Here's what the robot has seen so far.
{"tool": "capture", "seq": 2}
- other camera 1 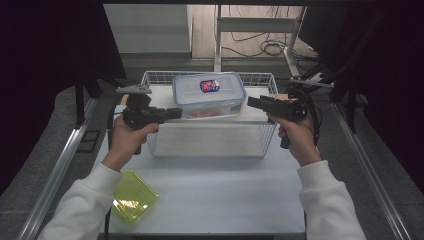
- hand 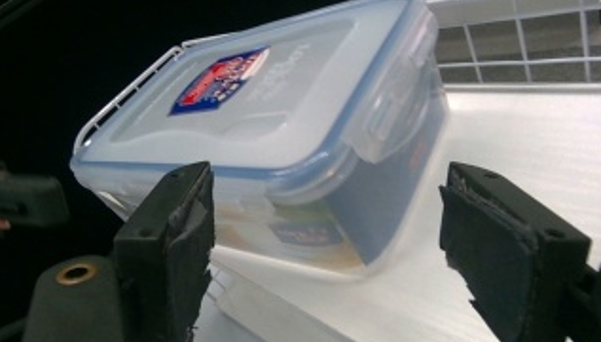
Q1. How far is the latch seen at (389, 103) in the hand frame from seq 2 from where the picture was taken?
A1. 16.3 centimetres

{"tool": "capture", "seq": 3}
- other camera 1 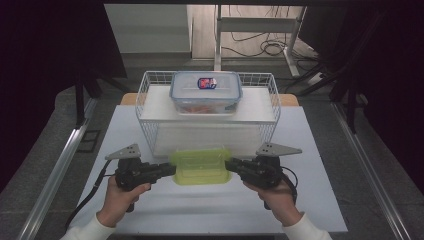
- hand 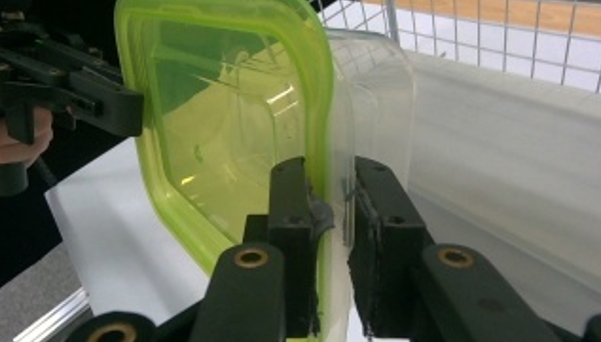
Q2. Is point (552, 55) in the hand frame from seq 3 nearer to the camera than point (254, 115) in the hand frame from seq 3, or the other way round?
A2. point (254, 115) in the hand frame from seq 3

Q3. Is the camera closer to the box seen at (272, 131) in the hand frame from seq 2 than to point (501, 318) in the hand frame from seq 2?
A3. no

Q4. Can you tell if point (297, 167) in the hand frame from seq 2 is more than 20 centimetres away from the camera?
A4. no

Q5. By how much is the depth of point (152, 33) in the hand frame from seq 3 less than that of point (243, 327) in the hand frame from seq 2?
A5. 25.9 centimetres

